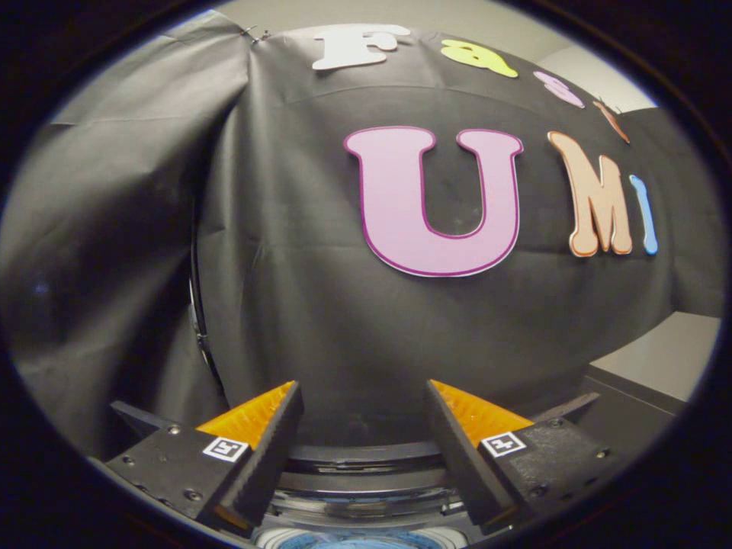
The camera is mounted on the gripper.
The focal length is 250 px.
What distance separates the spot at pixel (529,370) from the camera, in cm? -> Approximately 36 centimetres.
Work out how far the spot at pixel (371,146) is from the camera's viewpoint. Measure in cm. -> Approximately 36 centimetres.
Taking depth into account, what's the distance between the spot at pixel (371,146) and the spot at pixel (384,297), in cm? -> Approximately 28 centimetres.
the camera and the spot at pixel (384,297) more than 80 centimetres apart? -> No.
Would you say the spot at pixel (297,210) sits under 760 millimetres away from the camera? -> Yes.
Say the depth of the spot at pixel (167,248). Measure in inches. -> Approximately 11 inches.
